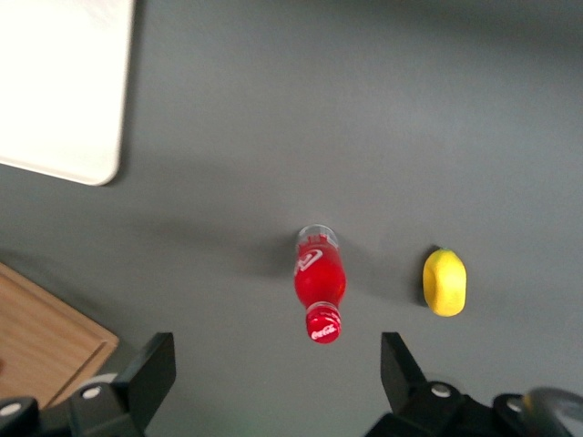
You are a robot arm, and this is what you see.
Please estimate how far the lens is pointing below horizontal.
Approximately 72°.
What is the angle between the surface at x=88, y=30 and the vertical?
Approximately 88°.
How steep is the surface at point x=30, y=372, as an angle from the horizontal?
Approximately 89°.
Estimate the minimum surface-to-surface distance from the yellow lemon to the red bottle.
Approximately 0.117 m.
